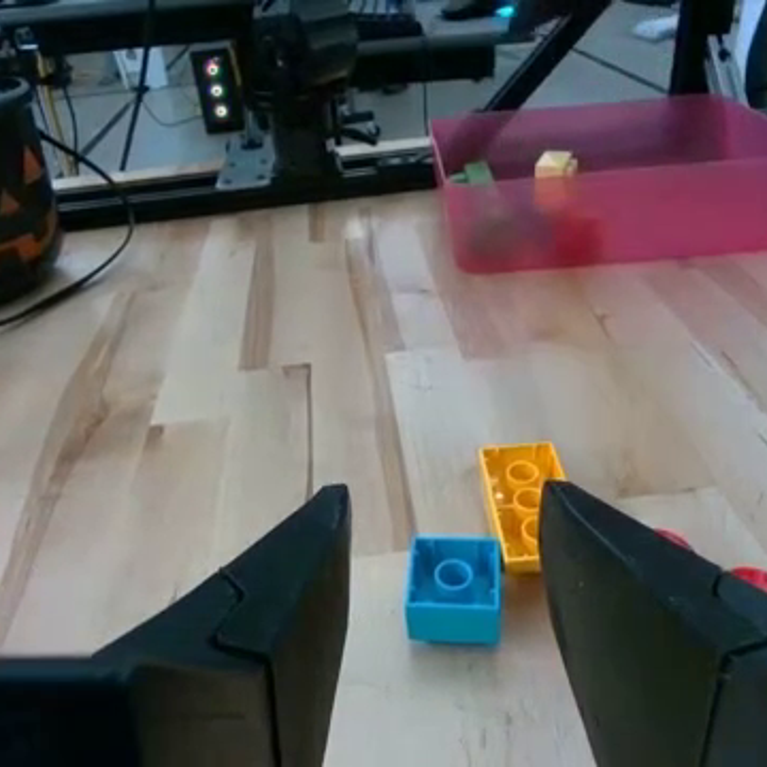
> The small blue brick relative to the end effector axis, up/down, as seen from the wrist camera, in millimetres? A rough figure will do. Count up as positive.
-85
> In this wrist-cam shot, is the small blue brick right of the fingers?
Yes
> How far must the end effector move forward until its tips are level with the small blue brick, in millimetres? A rough figure will do.
112
